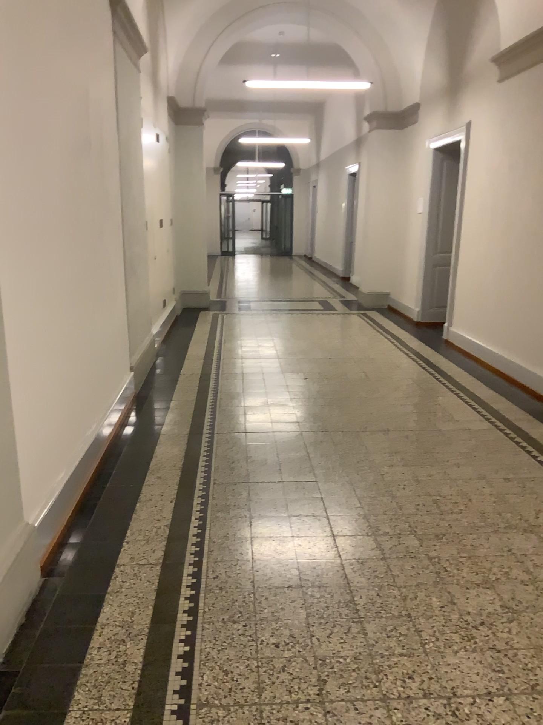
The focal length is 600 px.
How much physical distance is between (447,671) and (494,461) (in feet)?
6.32

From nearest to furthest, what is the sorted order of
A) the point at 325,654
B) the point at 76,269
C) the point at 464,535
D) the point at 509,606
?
1. the point at 325,654
2. the point at 509,606
3. the point at 464,535
4. the point at 76,269

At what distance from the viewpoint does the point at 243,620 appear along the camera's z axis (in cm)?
228

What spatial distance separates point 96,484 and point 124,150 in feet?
9.03

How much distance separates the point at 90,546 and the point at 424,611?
1495mm

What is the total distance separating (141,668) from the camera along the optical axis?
2025 mm

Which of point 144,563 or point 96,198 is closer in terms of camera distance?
point 144,563

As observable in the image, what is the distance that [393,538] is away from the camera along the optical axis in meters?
2.87

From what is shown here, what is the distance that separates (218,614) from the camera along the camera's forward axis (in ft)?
7.57

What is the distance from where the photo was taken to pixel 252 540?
2.84 m

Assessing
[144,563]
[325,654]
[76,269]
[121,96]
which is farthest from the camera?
[121,96]

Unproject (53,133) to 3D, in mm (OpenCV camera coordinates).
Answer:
(-1020, -1041, 2820)

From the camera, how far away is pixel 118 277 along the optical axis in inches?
178

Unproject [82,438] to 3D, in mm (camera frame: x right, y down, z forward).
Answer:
(-1066, 477, 3391)

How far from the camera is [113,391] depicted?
14.3 feet

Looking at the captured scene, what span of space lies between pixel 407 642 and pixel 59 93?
113 inches

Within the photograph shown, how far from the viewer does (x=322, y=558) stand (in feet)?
8.85

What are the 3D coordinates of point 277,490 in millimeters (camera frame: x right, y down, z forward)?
(38, 760, 3369)

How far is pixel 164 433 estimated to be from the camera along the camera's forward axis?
13.8ft

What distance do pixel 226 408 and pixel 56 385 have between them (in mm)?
1973

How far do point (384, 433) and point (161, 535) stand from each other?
1.91 m

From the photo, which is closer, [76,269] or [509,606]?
[509,606]

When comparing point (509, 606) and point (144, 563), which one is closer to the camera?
point (509, 606)
